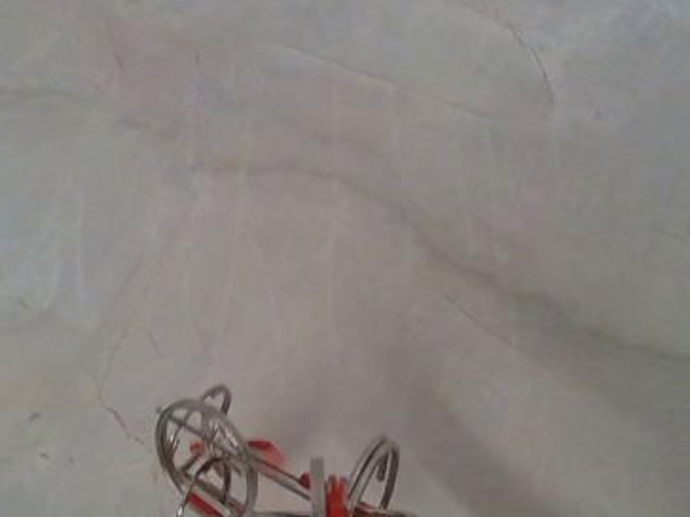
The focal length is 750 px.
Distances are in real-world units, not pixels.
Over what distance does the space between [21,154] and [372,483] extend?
22.5 cm

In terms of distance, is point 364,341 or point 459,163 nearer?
point 364,341

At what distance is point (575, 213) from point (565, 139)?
2.9 cm

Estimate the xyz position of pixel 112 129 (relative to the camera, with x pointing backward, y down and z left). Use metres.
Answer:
(-0.326, -0.056, 0.102)

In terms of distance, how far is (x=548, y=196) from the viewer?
248 millimetres

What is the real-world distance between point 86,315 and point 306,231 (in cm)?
9.3

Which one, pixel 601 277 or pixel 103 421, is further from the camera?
pixel 103 421

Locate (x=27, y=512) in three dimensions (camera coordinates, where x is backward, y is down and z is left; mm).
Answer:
(-253, 89, 111)

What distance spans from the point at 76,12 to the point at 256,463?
0.26m

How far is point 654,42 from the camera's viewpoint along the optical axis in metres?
0.26

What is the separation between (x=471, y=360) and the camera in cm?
23.1

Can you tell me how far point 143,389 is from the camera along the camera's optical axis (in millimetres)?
261

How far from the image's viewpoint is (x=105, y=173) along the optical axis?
31.5 centimetres

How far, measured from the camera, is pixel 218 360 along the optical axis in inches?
10.13

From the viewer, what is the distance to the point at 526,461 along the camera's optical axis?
21.2 centimetres

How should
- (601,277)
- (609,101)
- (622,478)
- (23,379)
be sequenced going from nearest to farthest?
1. (622,478)
2. (601,277)
3. (609,101)
4. (23,379)

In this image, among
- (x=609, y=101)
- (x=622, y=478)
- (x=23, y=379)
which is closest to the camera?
(x=622, y=478)

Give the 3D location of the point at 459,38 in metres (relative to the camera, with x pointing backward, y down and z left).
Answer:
(-0.289, -0.084, -0.044)

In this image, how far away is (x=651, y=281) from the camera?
225 mm

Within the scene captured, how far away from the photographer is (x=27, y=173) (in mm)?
330

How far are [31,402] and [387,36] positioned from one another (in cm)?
19.8

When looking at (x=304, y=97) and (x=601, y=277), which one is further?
(x=304, y=97)

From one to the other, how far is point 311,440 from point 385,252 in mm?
68
